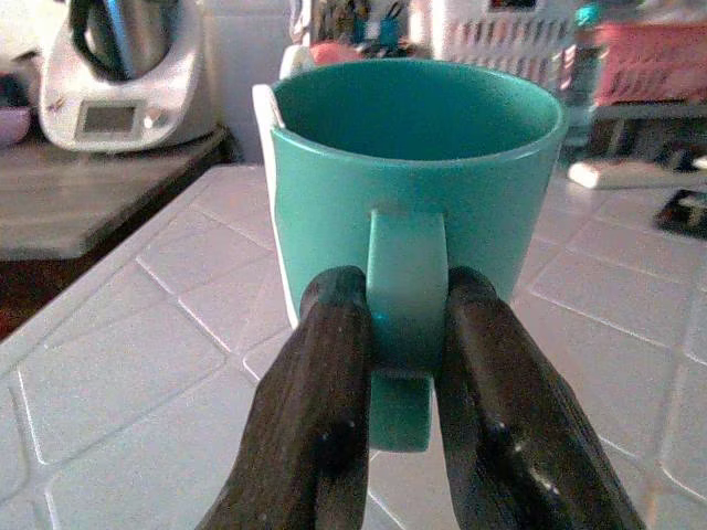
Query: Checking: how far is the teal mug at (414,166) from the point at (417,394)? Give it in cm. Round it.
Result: About 5 centimeters apart.
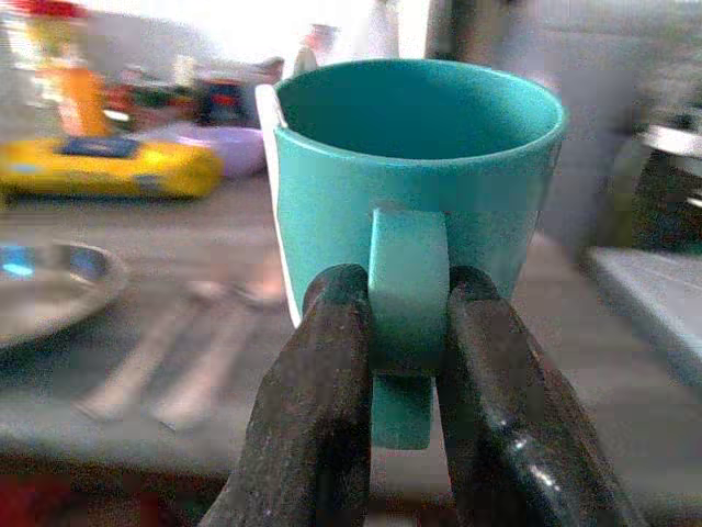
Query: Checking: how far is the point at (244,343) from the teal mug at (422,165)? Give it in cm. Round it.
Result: About 22 centimeters apart.
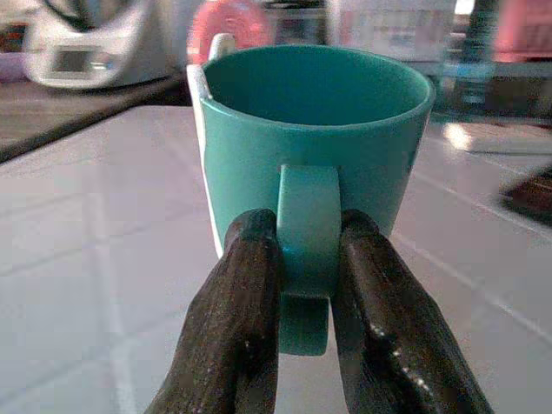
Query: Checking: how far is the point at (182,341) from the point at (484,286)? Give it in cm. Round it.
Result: About 22 centimeters apart.
